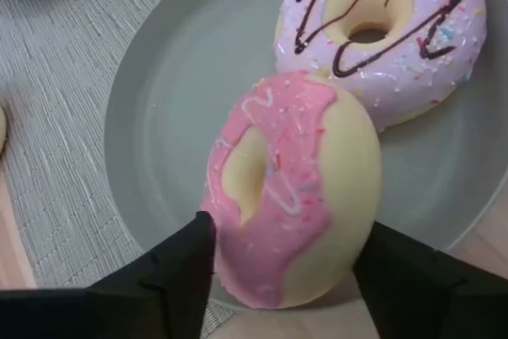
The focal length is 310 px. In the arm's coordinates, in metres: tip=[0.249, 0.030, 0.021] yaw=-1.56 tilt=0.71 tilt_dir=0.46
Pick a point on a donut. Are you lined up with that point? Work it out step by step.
Donut: at (292, 196)
Spot straight below the gripper: (281, 223)
Offset right in the image ≈ 0.011 m
Offset up in the image ≈ 0.004 m
Image right, in the arm's axes = (cos(yaw), sin(yaw)) = (cos(-1.56), sin(-1.56)) = (0.011, -1.000)
Image up, in the arm's axes = (-sin(yaw), cos(yaw)) = (1.000, 0.011)
Move = offset right × image right + offset up × image up = 0.011 × (0.011, -1.000) + 0.004 × (1.000, 0.011) = (0.004, -0.011) m
Target = tip + move = (0.249, 0.030) + (0.004, -0.011) = (0.253, 0.019) m
Length of the move = √(0.004² + (-0.011)²) = 0.012 m
Lined up (within 0.02 m)? 0.012 < 0.02, so yes
